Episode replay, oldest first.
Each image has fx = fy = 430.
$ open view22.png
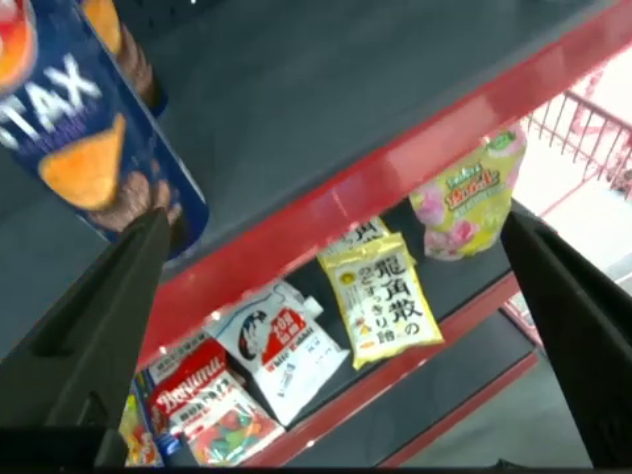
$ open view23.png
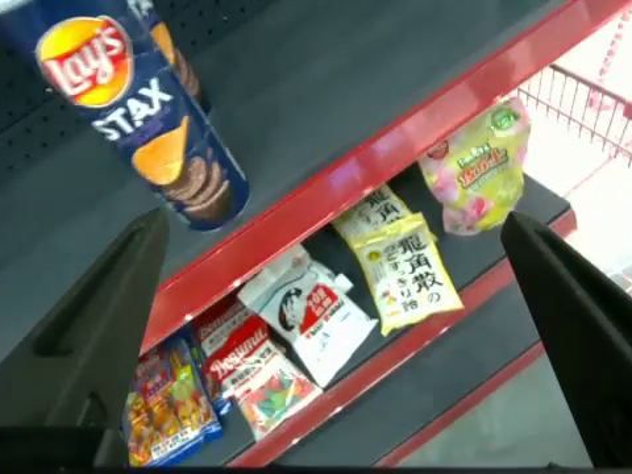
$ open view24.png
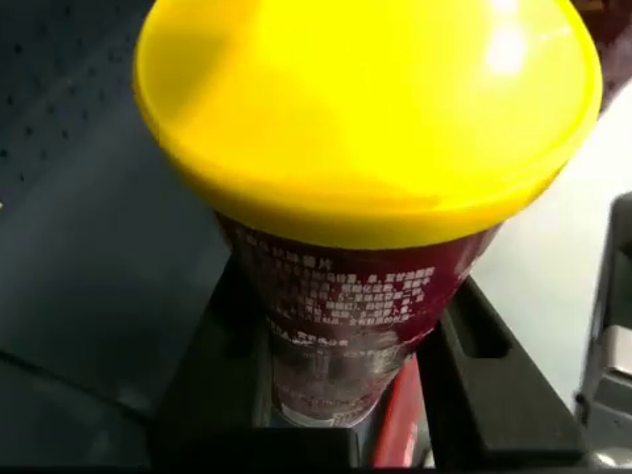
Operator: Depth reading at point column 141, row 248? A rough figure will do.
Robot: Around 30 cm.
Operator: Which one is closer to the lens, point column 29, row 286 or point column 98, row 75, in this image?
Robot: Point column 29, row 286.
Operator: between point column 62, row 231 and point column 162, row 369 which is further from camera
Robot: Point column 62, row 231.
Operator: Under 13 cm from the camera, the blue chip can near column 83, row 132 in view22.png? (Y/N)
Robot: N.
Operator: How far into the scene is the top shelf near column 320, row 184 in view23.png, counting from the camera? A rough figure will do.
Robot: Around 36 cm.
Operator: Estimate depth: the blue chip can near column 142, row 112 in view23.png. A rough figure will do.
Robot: Around 26 cm.
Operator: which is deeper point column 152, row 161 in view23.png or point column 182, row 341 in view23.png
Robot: Point column 182, row 341 in view23.png.
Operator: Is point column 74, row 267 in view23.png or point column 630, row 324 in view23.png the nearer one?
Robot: Point column 630, row 324 in view23.png.
